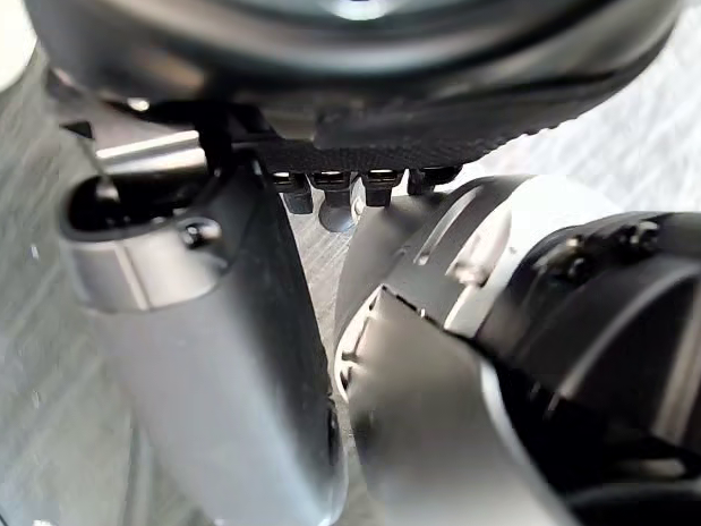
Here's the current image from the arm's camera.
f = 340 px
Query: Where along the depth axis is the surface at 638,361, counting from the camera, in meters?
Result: 0.047 m
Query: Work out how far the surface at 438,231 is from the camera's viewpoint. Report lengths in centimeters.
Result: 10.4 cm
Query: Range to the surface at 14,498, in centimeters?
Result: 70.4 cm
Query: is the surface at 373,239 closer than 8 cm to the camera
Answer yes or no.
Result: No
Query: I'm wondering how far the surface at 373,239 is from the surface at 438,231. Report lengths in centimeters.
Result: 3.6 cm
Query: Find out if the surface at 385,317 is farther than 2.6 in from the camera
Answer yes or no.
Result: Yes
